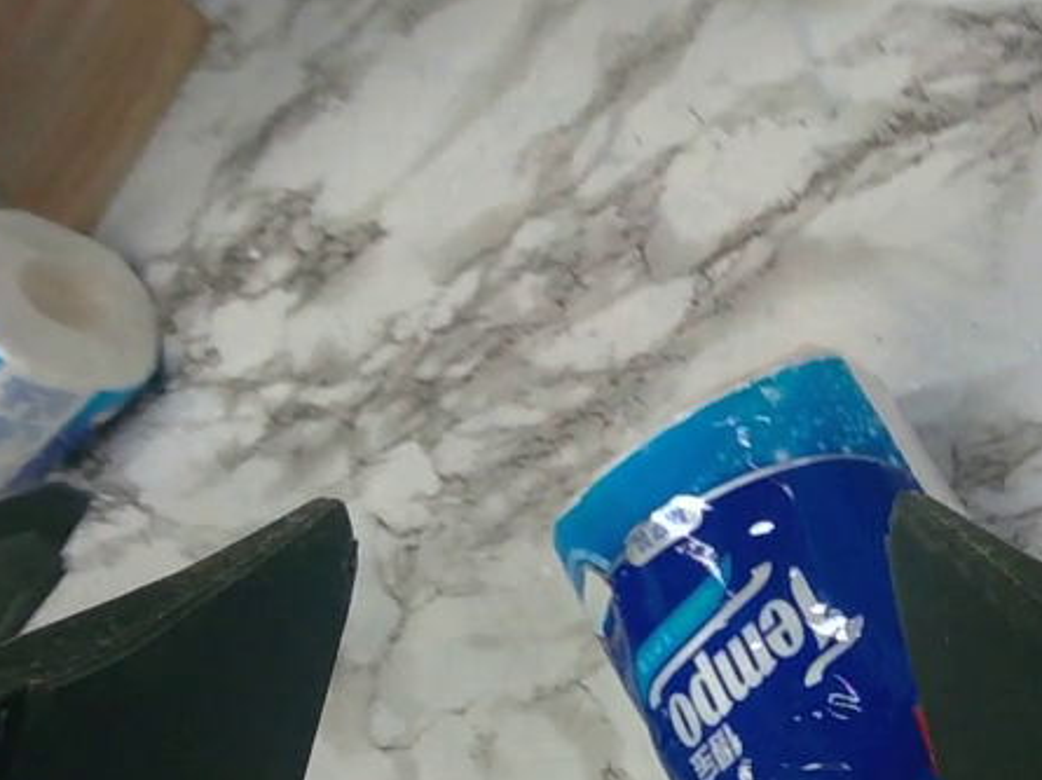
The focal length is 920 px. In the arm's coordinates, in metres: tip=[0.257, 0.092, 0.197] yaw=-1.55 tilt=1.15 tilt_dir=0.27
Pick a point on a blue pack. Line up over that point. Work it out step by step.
Blue pack: pixel (724, 556)
Where the gripper would land: (788, 542)
Gap right in the image ~ -0.015 m
Gap up in the image ~ -0.003 m
Image right, in the arm's axes = (cos(yaw), sin(yaw)) = (cos(-1.55), sin(-1.55)) = (0.021, -1.000)
Image up, in the arm's axes = (-sin(yaw), cos(yaw)) = (1.000, 0.021)
Move = gap right * image right + gap up * image up = -0.015 * (0.021, -1.000) + (-0.003) * (1.000, 0.021) = (-0.003, 0.015) m
Target = tip + move = (0.257, 0.092) + (-0.003, 0.015) = (0.254, 0.107) m
Length of the move = sqrt((-0.003)**2 + 0.015**2) = 0.015 m
Lined up already (within 0.02 m)? 0.015 < 0.02, so yes
